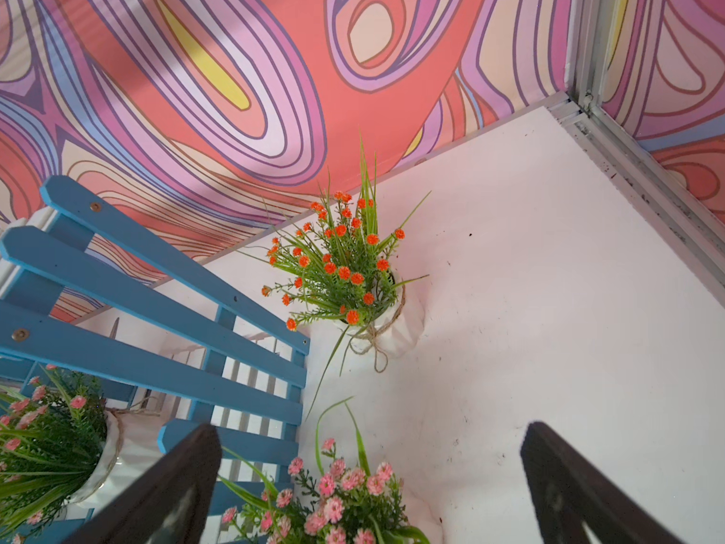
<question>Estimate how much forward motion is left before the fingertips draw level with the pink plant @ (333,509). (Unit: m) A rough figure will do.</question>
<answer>About 0.04 m, forward only.</answer>
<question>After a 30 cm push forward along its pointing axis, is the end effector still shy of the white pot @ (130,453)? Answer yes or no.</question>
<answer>No.</answer>
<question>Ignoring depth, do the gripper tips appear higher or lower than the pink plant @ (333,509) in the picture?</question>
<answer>In the picture, the gripper tips appear higher than the pink plant @ (333,509).</answer>
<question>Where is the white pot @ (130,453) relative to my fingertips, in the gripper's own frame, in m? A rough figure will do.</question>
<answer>The hand-frame displacement from the fingertips to the white pot @ (130,453) is 0.27 m to the left, 0.26 m down and 0.16 m forward.</answer>
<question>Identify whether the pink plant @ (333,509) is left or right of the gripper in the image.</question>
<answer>Left.</answer>
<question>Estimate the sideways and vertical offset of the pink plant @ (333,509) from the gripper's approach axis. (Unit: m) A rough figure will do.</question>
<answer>It's 0.02 m to the left and 0.11 m down in the gripper's frame.</answer>
